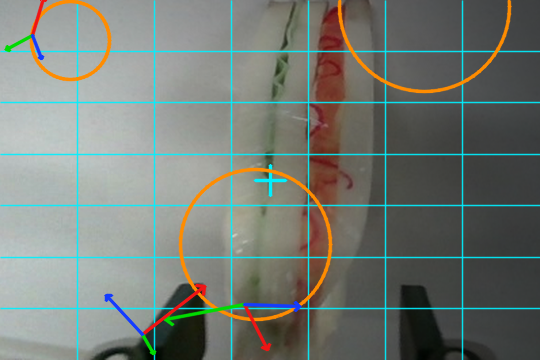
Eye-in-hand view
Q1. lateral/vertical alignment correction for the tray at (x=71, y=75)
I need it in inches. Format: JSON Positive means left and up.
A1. {"left_in": 4.4, "up_in": 2.6}

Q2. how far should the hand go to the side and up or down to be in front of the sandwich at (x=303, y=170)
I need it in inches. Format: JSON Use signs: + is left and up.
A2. {"left_in": 0.1, "up_in": 1.5}

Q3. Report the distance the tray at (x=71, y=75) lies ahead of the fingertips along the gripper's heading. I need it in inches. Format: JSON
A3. {"answer_in": 3.5}

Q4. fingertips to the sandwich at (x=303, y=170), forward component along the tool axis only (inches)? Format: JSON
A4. {"answer_in": 0.9}

